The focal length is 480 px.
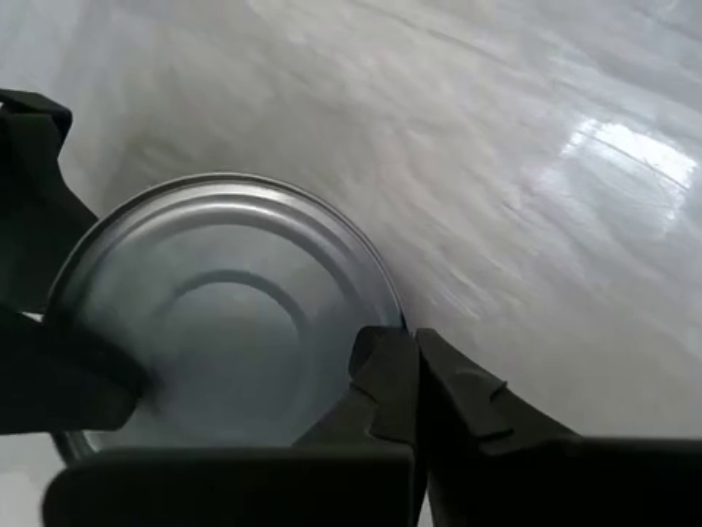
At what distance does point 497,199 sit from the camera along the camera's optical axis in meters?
0.118

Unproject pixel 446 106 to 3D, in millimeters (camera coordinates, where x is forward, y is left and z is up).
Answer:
(124, -26, 42)

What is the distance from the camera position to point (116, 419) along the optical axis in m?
0.112

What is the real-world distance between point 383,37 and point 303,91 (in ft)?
0.094

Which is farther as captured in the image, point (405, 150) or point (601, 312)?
point (405, 150)

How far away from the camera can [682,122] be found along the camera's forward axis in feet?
0.331

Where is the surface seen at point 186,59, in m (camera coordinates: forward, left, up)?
(0.165, 0.057, 0.071)

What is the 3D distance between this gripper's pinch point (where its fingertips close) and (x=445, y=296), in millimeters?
20

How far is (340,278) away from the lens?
111mm

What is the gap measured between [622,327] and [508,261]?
0.030 metres

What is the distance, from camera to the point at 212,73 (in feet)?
0.525

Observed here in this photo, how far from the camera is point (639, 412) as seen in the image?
10.3cm

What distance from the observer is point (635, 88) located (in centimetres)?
10.5

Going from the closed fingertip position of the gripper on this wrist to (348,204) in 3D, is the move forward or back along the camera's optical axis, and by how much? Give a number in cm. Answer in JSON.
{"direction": "forward", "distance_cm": 2.8}

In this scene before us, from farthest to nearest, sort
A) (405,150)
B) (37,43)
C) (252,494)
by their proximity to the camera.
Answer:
(37,43), (405,150), (252,494)

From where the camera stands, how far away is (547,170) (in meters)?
0.113

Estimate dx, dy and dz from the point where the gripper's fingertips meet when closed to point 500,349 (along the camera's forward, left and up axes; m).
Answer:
(0.008, -0.023, -0.003)

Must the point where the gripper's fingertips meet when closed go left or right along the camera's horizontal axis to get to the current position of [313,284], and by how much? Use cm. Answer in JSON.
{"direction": "left", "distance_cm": 2.3}

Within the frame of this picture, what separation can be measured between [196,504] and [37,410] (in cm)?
8.7

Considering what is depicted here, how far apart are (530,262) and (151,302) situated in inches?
3.67

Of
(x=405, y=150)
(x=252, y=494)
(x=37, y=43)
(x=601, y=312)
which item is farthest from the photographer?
(x=37, y=43)

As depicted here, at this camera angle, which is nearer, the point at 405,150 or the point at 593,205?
the point at 593,205

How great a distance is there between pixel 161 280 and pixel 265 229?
0.094 feet

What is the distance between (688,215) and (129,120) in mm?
179

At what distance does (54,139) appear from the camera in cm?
15.3

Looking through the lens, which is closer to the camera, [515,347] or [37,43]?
[515,347]

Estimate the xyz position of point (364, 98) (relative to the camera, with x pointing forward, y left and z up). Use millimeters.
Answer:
(135, -4, 47)
